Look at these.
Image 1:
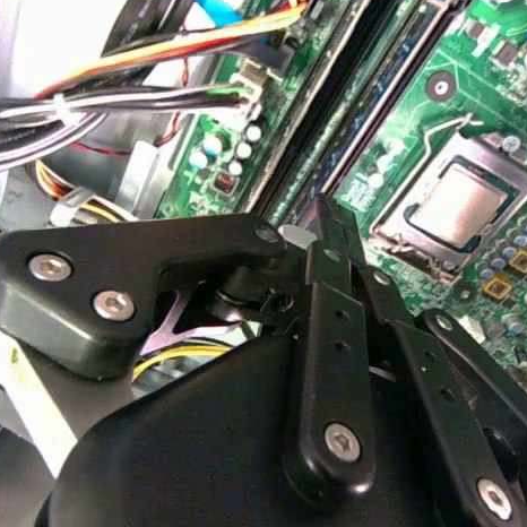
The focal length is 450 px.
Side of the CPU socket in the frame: right.
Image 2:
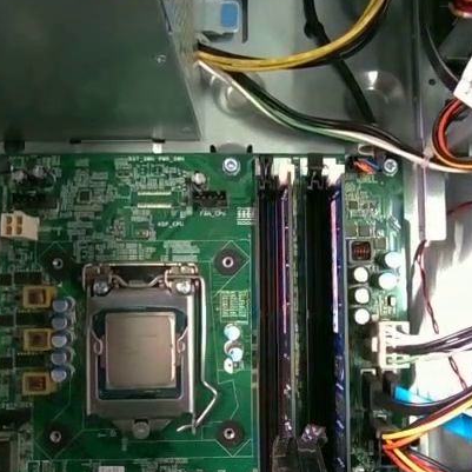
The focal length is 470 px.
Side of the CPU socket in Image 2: left.
